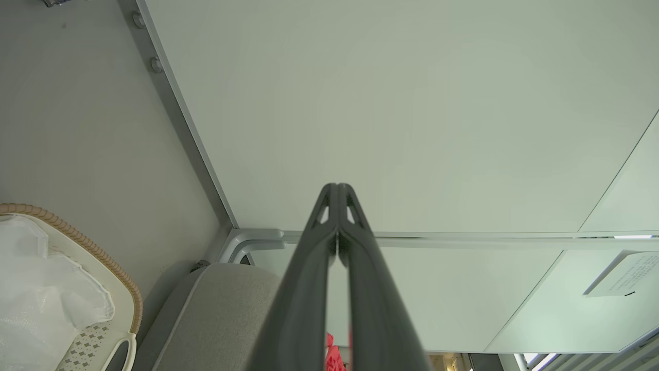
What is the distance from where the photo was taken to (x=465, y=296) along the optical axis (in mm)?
1015

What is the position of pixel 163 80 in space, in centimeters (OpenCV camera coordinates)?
(-46.6, -33.0, 68.3)

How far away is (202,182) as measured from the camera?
2.763 feet

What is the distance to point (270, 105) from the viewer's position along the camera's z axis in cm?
62.7

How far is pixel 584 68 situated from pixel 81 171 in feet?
3.45

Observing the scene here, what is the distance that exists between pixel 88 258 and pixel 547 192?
1.03m

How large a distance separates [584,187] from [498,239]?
0.880 ft

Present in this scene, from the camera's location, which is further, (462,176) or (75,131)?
(462,176)

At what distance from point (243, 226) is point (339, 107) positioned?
53.2cm

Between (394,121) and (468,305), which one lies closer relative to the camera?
(394,121)

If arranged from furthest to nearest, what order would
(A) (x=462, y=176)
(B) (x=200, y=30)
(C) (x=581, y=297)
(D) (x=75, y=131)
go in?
1. (C) (x=581, y=297)
2. (A) (x=462, y=176)
3. (B) (x=200, y=30)
4. (D) (x=75, y=131)

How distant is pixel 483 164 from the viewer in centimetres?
65.9

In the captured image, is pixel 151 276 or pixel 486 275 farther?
pixel 486 275

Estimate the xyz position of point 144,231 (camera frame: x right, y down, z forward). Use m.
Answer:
(-0.458, 0.083, 0.606)

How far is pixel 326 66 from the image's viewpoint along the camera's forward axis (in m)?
0.56

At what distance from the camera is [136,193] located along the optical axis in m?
0.59

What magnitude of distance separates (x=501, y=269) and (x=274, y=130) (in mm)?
925

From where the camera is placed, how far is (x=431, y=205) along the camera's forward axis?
760 mm

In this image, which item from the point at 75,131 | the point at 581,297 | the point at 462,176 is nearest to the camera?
the point at 75,131

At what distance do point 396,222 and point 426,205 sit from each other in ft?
0.35

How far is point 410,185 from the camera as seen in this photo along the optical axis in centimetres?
72.5

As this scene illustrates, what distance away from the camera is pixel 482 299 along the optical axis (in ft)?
3.35

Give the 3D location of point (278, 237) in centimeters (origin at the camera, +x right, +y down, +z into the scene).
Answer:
(-18.3, 14.2, 89.3)
